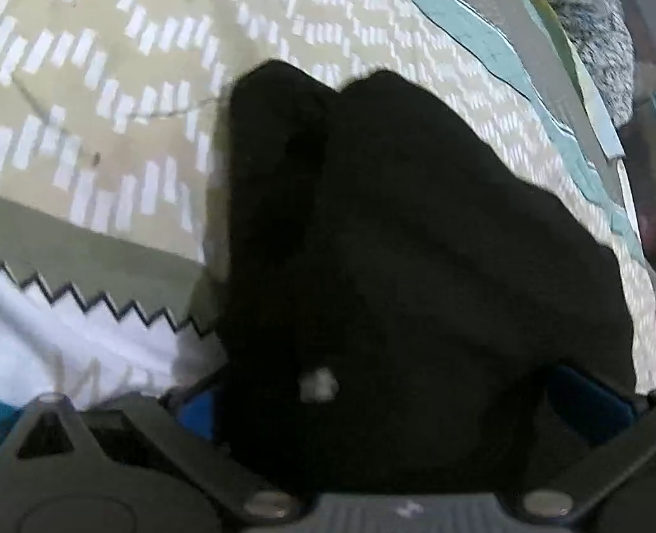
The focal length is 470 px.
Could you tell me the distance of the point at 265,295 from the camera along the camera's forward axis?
0.395 ft

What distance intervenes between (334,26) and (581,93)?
2.081 ft

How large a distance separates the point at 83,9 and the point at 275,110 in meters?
0.07

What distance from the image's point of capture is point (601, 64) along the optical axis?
69.2 centimetres

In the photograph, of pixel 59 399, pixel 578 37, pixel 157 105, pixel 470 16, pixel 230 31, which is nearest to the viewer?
pixel 59 399

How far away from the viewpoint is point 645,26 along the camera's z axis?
875mm

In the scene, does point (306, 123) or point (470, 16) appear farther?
point (470, 16)

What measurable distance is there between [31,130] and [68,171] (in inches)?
0.57

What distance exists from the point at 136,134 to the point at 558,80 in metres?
0.64

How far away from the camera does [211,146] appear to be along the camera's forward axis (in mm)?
139

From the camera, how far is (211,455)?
0.246 ft

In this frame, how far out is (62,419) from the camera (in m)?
0.08

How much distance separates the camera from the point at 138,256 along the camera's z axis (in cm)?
11.2

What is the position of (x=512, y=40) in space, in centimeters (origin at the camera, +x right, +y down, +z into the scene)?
(19.6, -25.0, 44.8)

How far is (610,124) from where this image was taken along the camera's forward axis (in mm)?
706

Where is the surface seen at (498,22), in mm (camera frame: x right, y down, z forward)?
(170, -257, 423)

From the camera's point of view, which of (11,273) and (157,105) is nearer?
(11,273)

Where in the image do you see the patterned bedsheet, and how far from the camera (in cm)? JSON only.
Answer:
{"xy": [49, 9], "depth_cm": 10.1}

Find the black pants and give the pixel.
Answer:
(397, 230)
